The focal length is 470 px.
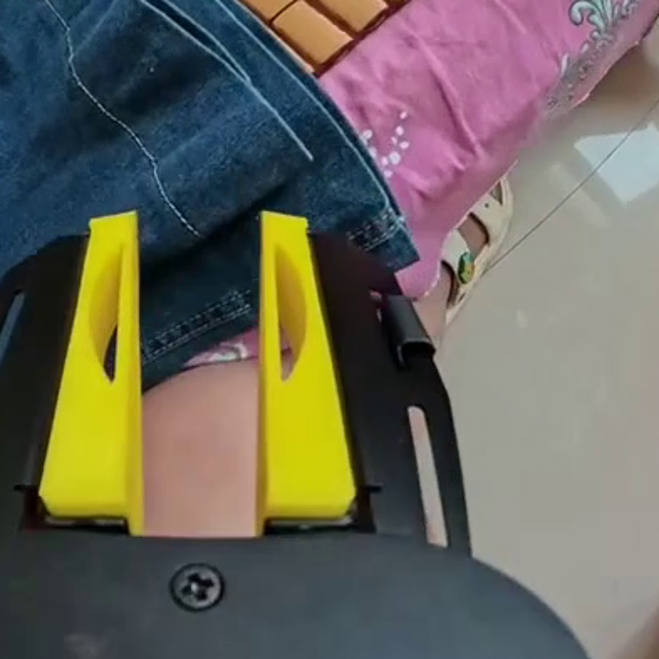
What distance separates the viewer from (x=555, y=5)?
0.606ft

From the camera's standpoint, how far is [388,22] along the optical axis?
0.182m

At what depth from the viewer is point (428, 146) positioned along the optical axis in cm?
20.6

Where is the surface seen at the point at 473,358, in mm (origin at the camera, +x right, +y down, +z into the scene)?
(203, 44, 670)

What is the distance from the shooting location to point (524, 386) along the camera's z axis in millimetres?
658

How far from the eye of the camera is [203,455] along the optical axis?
21.5 centimetres

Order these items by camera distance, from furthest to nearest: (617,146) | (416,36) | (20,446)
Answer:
(617,146) → (416,36) → (20,446)

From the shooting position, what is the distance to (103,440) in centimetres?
6.6

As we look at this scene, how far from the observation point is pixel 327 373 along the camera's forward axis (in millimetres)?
83

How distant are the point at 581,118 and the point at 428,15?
0.597 m

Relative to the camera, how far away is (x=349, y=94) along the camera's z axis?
0.618 ft

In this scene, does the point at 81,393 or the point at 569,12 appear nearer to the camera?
the point at 81,393

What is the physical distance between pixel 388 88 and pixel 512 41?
6.8cm

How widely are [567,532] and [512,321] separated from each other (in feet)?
1.067

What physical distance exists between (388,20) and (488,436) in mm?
598

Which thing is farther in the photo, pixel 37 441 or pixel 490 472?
pixel 490 472

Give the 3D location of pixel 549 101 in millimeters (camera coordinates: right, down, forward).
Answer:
(128, -116, 232)
